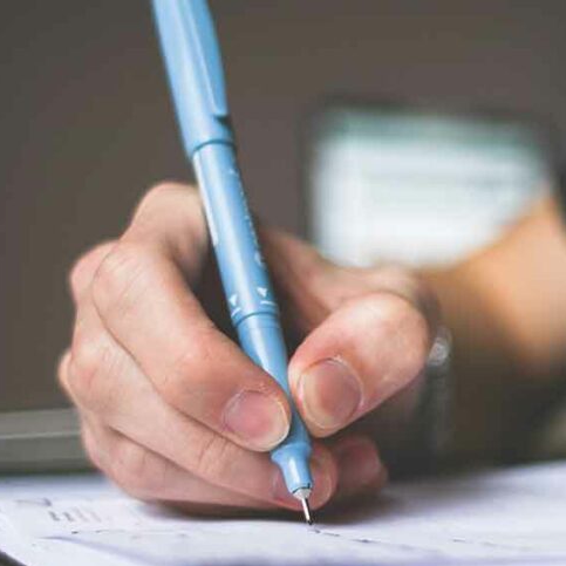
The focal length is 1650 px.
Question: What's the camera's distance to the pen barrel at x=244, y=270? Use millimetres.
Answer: 415 mm, roughly.

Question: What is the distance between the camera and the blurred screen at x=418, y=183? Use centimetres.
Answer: Estimated at 123.5 cm.

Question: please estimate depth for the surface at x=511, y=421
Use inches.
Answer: 28.9 in, roughly.

